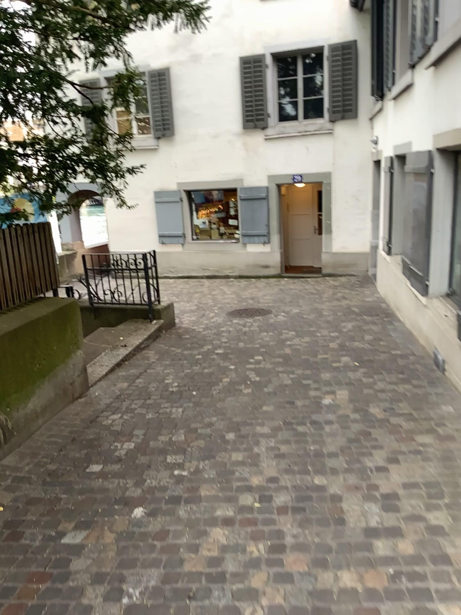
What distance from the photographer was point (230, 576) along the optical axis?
2230mm

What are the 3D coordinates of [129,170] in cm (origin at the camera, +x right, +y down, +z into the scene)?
(-83, -108, 423)

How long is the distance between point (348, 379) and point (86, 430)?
2.26 meters

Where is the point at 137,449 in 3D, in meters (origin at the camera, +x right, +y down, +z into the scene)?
(-0.64, 1.03, 3.55)

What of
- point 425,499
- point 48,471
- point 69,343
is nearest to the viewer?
point 425,499

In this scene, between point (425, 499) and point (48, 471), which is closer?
point (425, 499)

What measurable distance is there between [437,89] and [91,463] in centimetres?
406

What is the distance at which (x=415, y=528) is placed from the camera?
2441 mm

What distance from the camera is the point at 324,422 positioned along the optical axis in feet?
12.1

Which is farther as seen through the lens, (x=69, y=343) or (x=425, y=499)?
(x=69, y=343)

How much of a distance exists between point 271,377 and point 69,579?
2.85 m

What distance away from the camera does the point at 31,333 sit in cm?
387

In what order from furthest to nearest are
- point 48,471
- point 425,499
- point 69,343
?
point 69,343, point 48,471, point 425,499

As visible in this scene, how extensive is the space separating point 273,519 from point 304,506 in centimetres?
20

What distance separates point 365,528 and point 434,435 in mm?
1172

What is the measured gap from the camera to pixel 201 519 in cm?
266

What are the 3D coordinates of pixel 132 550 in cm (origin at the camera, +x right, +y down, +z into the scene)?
(-47, 120, 246)

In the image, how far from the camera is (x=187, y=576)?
7.40 ft

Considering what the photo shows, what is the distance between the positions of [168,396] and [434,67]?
11.9ft

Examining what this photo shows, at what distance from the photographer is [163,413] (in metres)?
4.18

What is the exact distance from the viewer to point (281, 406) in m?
4.13

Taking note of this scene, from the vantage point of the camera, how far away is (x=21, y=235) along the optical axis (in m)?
4.03
